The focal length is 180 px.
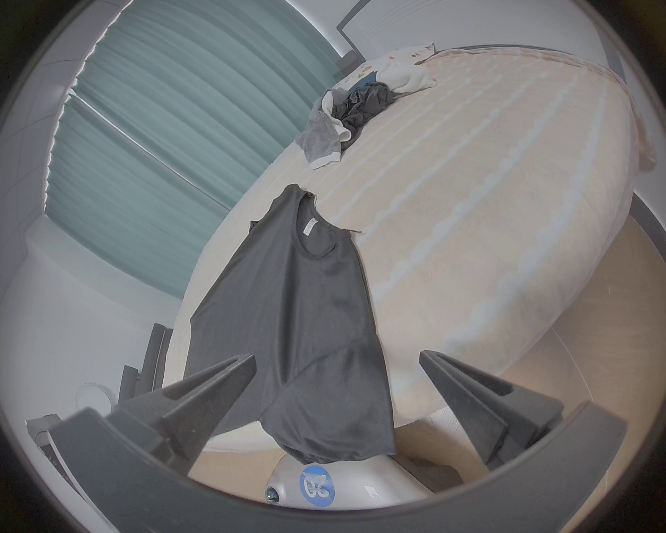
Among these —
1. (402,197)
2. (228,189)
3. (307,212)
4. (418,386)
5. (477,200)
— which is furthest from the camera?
(228,189)

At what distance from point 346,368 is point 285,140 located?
1756 millimetres

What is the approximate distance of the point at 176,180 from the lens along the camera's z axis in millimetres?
1240

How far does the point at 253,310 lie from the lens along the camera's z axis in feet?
0.977

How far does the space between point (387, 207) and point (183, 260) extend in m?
2.437

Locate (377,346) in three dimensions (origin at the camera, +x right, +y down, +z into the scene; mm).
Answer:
(39, 68, 145)

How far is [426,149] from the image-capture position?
21.9 centimetres

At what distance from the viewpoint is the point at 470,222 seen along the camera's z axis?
13.7 centimetres

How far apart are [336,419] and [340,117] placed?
1.929 ft

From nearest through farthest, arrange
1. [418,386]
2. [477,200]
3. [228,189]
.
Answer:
[418,386] → [477,200] → [228,189]

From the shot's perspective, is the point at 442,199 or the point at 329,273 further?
the point at 329,273

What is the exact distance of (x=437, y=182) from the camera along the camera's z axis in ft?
0.593

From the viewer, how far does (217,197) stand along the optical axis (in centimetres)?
149.0

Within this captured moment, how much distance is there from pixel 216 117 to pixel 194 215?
0.967 meters

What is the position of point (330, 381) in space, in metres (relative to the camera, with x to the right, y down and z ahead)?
(-0.003, 0.108, 0.151)

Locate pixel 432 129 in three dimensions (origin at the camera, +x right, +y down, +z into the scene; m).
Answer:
(0.166, -0.228, 0.231)

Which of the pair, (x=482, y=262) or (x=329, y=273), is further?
(x=329, y=273)

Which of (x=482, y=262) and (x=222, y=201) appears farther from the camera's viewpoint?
(x=222, y=201)

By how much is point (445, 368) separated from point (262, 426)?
0.753 ft

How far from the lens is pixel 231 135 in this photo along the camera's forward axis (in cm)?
118.5

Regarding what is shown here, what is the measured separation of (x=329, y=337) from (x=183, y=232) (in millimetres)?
2183

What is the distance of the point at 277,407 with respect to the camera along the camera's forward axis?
169 mm

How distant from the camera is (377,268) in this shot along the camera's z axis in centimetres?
18.4
